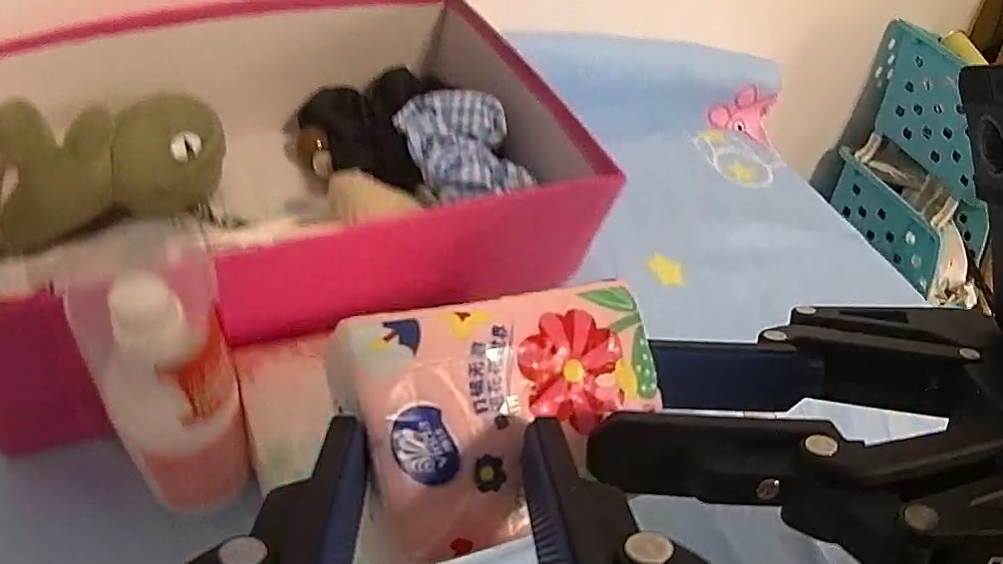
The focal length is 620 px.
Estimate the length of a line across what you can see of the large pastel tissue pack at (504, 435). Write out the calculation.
Real size ≈ 5.0 cm
Endpoints: (477, 302), (524, 531)
Apparent size = √((524 - 477)² + (531 - 302)²) = 234 px
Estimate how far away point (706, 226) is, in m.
0.403
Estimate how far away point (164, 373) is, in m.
0.143
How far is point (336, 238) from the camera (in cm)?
19.8
